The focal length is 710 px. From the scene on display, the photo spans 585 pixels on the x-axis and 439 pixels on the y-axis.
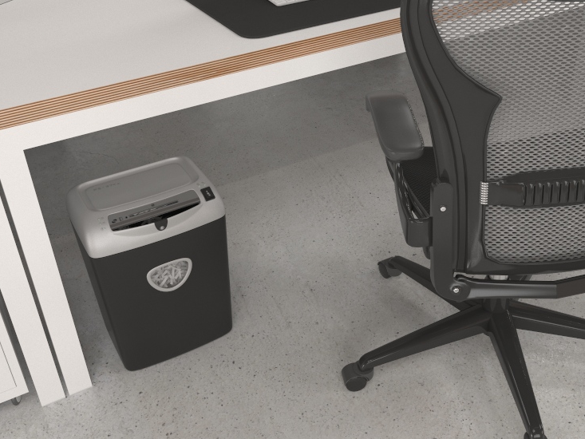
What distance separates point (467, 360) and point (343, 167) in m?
1.06

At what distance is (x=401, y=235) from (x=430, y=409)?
2.34ft

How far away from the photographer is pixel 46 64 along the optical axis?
158cm

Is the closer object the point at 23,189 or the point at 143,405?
the point at 23,189

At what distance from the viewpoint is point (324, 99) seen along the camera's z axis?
3.20m

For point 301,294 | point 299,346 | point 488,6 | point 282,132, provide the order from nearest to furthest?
point 488,6
point 299,346
point 301,294
point 282,132

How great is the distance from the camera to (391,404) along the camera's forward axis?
1.71m

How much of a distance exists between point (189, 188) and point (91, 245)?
0.85 feet

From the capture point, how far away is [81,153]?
114 inches

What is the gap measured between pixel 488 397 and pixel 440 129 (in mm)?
768

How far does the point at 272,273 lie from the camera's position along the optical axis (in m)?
2.16

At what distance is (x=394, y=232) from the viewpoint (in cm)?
230

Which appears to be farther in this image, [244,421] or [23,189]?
[244,421]

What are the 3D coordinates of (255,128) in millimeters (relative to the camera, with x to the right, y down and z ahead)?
(-155, -383, 2984)

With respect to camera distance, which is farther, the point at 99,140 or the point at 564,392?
the point at 99,140

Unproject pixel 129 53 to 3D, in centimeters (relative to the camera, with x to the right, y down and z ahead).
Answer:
(-37, -38, 161)

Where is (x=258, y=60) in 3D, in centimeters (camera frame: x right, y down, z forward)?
(-8, -36, 160)

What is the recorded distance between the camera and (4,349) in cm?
165

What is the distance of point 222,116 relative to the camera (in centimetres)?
310

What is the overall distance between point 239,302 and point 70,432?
0.57 m

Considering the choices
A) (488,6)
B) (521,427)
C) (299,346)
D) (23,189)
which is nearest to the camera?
(488,6)

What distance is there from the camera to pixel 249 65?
160 centimetres

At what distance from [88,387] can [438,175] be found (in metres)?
1.06
